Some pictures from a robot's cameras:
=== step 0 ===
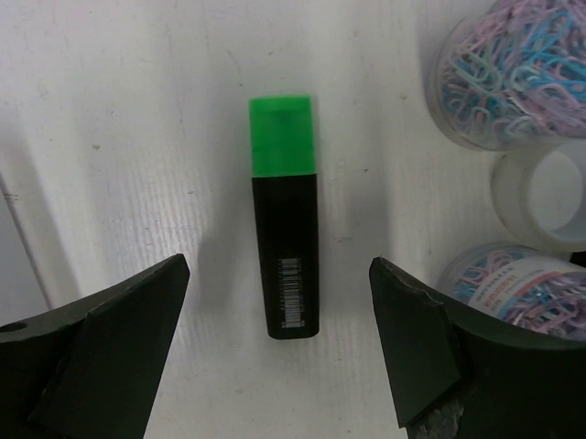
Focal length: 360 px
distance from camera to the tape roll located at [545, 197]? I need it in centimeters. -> 16.5 cm.
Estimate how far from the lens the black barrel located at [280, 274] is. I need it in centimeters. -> 15.3 cm.
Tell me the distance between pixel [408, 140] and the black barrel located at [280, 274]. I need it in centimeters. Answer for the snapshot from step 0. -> 8.3 cm.
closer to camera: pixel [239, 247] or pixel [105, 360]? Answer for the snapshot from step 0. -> Pixel [105, 360].
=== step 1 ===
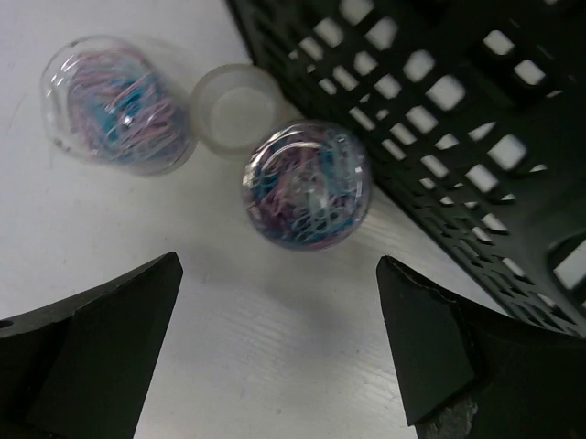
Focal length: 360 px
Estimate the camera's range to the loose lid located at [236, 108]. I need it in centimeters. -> 20.8 cm.
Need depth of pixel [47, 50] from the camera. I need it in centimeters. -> 21.6 cm.
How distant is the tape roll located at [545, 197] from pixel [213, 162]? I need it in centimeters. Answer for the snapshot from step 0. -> 15.3 cm.
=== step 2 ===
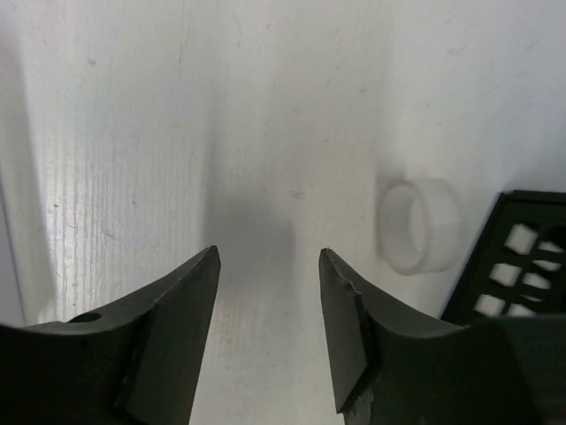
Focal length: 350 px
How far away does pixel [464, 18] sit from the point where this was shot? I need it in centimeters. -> 20.3 cm.
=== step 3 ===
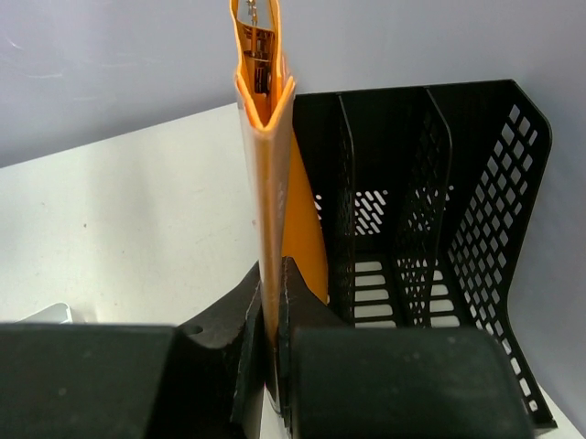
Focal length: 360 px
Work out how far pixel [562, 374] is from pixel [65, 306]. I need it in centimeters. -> 61.7 cm.
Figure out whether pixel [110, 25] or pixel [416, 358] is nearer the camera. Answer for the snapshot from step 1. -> Pixel [416, 358].
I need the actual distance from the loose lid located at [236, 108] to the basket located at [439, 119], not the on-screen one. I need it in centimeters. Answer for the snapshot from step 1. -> 13.2 cm.
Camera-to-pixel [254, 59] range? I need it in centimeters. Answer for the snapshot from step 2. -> 17.6 cm.
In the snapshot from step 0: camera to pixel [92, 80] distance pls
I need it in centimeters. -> 15.3 cm.
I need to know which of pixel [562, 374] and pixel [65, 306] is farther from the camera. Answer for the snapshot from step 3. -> Pixel [65, 306].
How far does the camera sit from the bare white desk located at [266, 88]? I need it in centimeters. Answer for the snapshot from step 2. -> 17.9 cm.
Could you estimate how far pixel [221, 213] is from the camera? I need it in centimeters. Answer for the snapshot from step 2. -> 18.0 cm.
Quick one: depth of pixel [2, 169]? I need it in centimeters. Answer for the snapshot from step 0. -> 15.7 cm.
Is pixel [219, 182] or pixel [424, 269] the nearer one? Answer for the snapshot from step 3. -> Pixel [424, 269].
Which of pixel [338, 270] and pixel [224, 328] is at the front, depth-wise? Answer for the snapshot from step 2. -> Pixel [338, 270].
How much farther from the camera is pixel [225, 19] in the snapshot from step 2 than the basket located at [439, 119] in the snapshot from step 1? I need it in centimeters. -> 6.1 cm.
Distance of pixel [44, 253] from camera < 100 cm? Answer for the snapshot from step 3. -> Yes.
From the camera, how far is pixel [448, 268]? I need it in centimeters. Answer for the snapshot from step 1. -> 20.3 cm.
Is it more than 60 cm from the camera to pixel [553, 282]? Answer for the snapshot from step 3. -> No.
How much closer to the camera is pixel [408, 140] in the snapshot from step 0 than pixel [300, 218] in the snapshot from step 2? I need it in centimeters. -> 3.1 cm.
